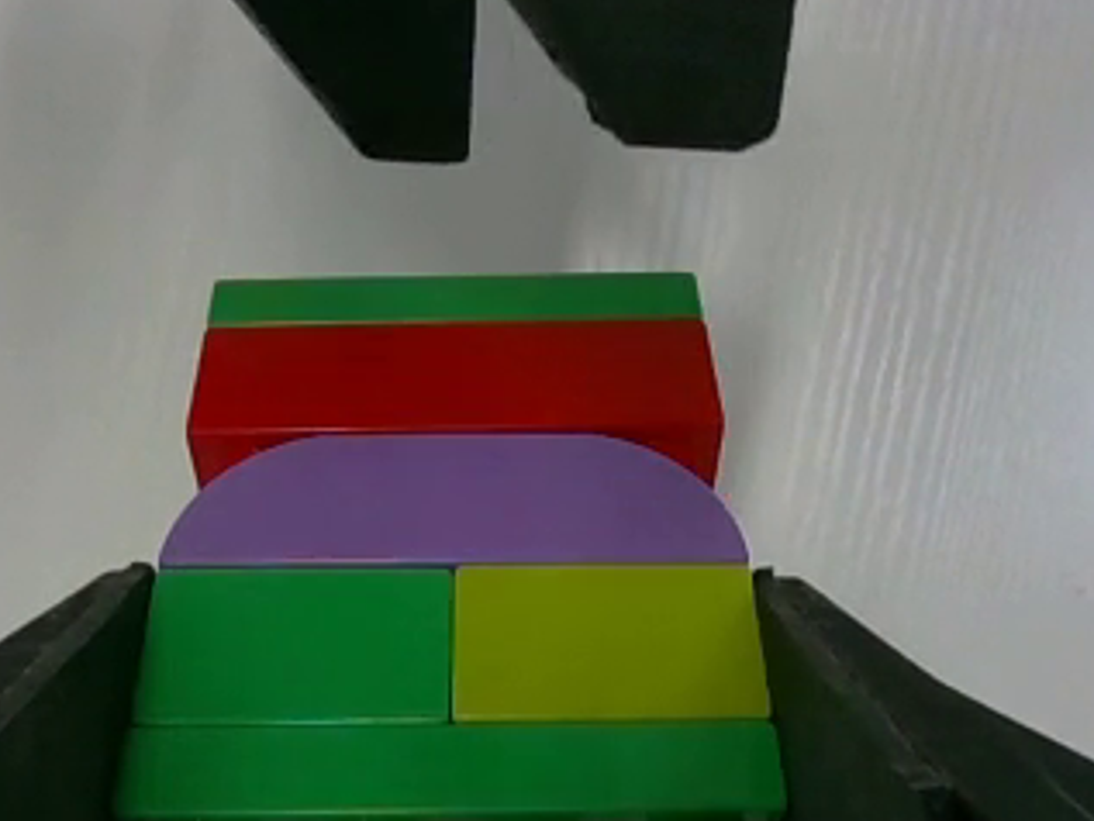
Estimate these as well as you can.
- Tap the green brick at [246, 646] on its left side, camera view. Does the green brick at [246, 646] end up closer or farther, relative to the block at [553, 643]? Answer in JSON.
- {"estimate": "closer"}
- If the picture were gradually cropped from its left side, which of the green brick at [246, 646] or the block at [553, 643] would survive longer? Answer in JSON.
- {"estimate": "the block"}
